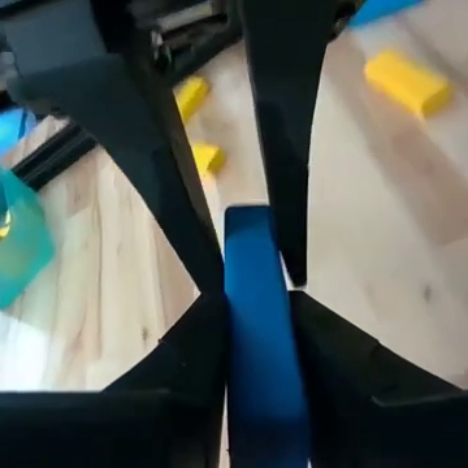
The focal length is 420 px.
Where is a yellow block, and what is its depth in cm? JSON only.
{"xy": [417, 89], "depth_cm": 31.5}
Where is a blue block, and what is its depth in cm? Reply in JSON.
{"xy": [264, 388], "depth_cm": 7.5}
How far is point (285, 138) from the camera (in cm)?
11.1
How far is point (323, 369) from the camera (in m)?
0.072
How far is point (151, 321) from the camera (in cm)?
38.0
